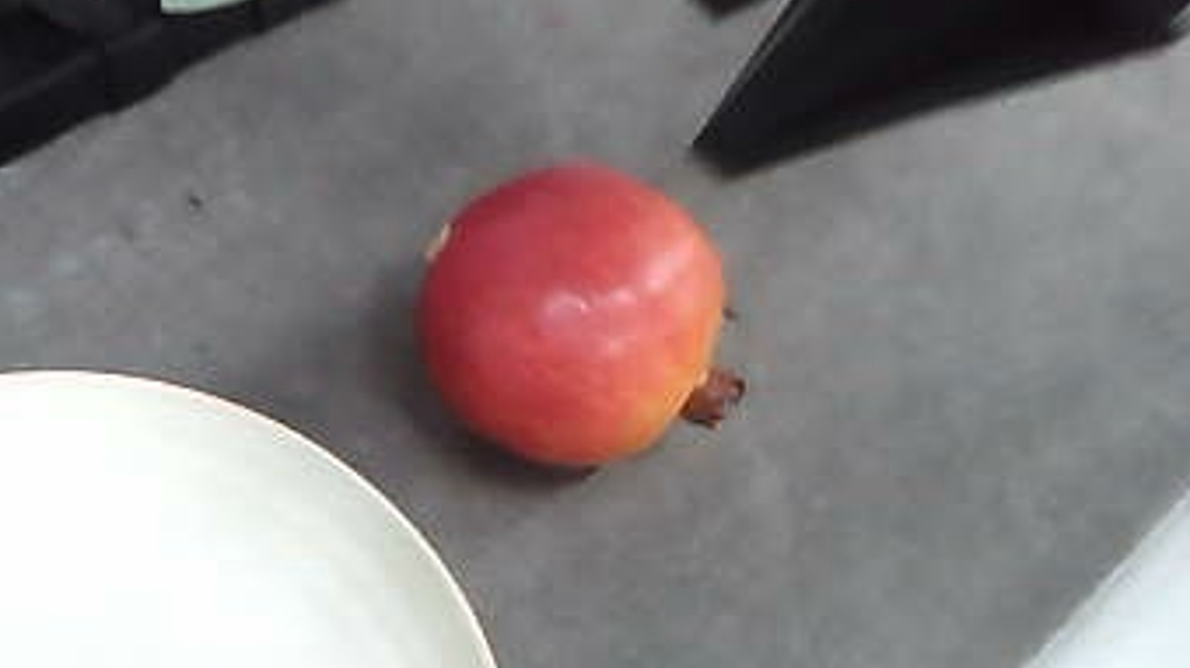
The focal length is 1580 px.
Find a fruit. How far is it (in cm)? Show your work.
Pixel: (575, 292)
Edges: (426, 353), (722, 279)
Size in the image = sqrt((722 - 426)**2 + (353 - 279)**2) = 305 px
Actual size ~ 8.1 cm
Depth = focal length * actual size / size in the image = 1580 * 8.1 / 305 = 42.0 cm
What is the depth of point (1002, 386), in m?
0.495
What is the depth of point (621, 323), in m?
0.405
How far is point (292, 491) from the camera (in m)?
0.406
